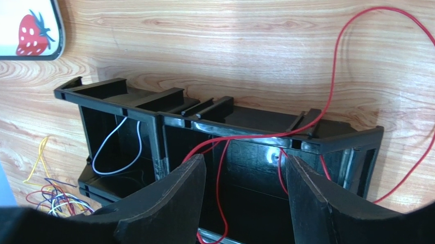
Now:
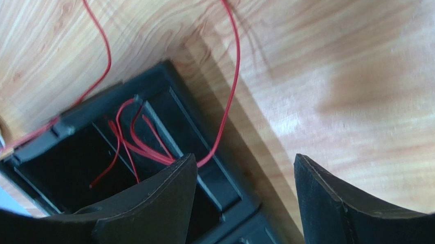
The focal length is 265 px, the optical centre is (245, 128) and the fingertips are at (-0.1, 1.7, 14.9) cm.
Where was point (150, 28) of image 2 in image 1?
[359, 87]
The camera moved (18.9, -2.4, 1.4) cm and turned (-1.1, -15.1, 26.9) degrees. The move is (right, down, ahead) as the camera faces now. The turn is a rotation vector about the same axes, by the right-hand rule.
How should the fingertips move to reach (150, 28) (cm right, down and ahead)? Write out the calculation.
Same point in image 1: (359, 87)
Lens distortion: small
Corrected for the turn = (359, 87) rotated by (1.1, 15.1, -26.9) degrees = (413, 3)
Shift in x = 413 - 150 = 263 px
Pixels from centre = 413 - 245 = 168 px
Depth = (focal length × move right - pixels from centre × move ahead) / shift = (265 × 18.9 - 168 × 1.4) / 263 = (5008.5 - 235.2) / 263 = 4773.3 / 263 = 18.1 cm
Right of the camera ≈ -6.6 cm
Down from the camera ≈ -7.0 cm
Offset = (right, down, depth) - fingertips = (-6.6, -7.0, 18.1) - (-0.1, 1.7, 14.9) = (-6.5, -8.7, 3.2) cm
Between the fingers? no
